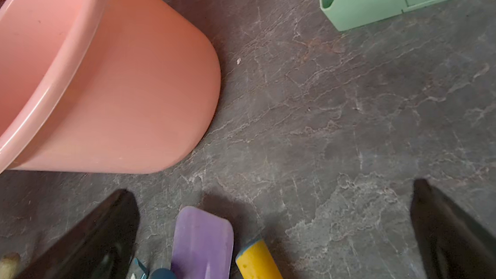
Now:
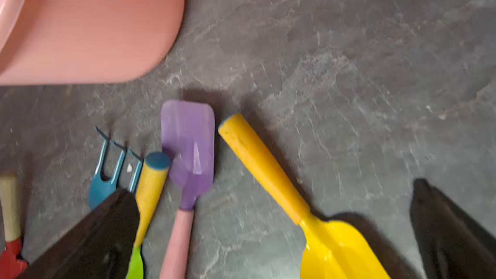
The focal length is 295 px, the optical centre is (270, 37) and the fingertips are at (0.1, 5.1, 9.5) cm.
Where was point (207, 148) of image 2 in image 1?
[221, 276]
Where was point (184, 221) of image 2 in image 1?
out of view
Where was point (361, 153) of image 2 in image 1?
out of view
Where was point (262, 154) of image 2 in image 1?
out of view
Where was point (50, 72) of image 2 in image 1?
[75, 158]
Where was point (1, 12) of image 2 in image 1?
[41, 101]
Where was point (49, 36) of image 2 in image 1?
[83, 123]
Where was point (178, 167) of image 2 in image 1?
out of view
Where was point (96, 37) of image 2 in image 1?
[125, 127]
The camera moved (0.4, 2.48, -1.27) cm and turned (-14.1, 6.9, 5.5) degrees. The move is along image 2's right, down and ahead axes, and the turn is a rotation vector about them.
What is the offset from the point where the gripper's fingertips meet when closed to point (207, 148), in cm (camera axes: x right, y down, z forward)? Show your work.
In image 1: (221, 276)
Lens distortion: small, but non-square pixels can throw off triangulation
Estimated depth ≈ 29.7 cm
Right of the camera ≈ -6.3 cm
Down from the camera ≈ 10.4 cm
Offset = (right, down, depth) − fingertips = (-6.3, 10.4, 29.7) − (0.1, 5.1, 9.5) = (-6.4, 5.3, 20.2) cm
Between the fingers? no
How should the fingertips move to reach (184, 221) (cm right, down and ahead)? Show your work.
In image 1: out of view, so can't triangulate
Estimated depth ≈ 29.2 cm
Right of the camera ≈ -8.5 cm
Down from the camera ≈ 17.0 cm
Offset = (right, down, depth) − fingertips = (-8.5, 17.0, 29.2) − (0.1, 5.1, 9.5) = (-8.6, 11.9, 19.7) cm
Between the fingers? no
